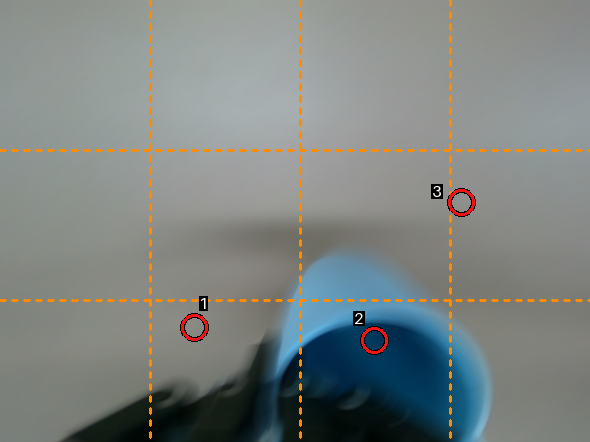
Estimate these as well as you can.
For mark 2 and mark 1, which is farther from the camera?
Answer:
mark 1
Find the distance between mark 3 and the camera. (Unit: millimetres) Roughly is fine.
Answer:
352
